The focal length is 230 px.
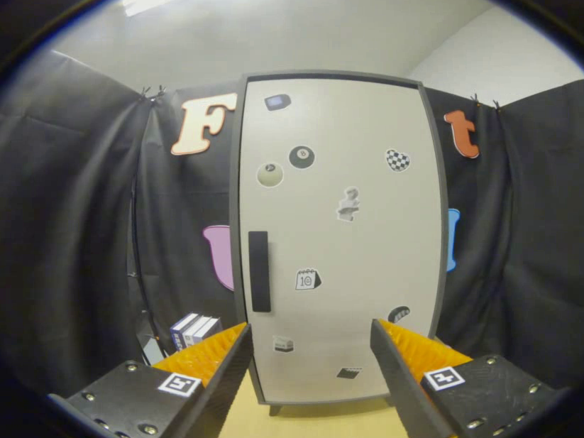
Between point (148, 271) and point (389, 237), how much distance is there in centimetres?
93.8

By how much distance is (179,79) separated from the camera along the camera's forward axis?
40.41 inches

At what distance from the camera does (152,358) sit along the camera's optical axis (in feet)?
2.560

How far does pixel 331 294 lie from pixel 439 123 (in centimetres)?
101.7

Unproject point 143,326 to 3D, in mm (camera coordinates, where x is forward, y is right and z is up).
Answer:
(800, -703, -545)

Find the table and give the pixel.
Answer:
(342, 431)

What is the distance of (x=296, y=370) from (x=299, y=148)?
49.2 cm

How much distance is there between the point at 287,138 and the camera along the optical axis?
390mm

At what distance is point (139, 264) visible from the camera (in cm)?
83.2

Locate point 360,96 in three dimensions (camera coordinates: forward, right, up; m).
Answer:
(0.380, 0.125, 0.277)

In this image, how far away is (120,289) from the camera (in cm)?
75.5

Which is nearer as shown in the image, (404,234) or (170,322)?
(404,234)

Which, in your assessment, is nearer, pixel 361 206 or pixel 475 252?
pixel 361 206

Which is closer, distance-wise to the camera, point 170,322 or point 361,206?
point 361,206

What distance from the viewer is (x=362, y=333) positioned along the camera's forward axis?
36.8 centimetres

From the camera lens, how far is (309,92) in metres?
0.389

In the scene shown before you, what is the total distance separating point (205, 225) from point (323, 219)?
2.081ft

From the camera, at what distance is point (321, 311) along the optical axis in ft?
1.233
